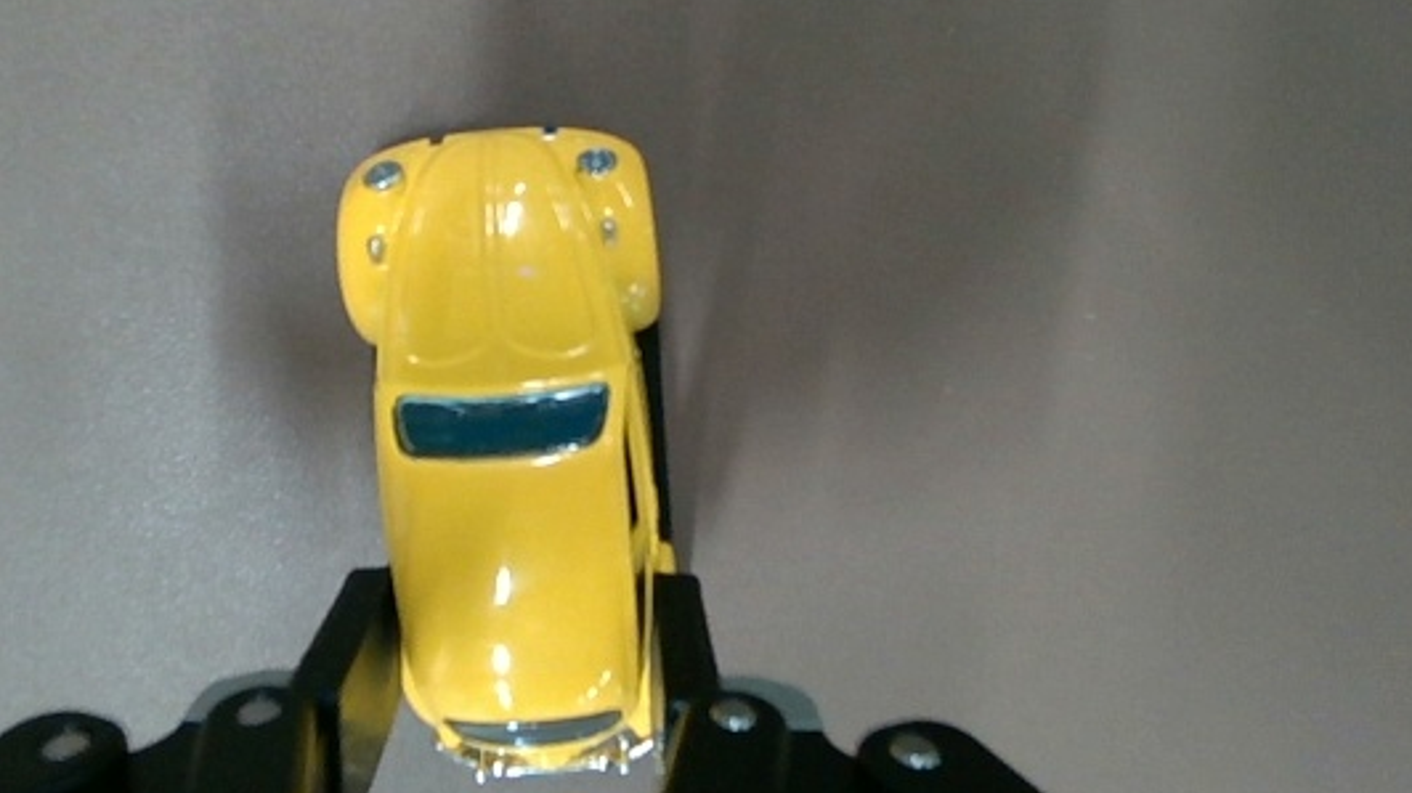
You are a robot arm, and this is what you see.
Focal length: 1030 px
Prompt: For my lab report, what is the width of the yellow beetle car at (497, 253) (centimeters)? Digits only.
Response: 3.9

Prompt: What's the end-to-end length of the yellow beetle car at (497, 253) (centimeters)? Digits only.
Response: 9.5

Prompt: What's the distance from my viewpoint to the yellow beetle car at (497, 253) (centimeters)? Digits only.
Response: 14.6

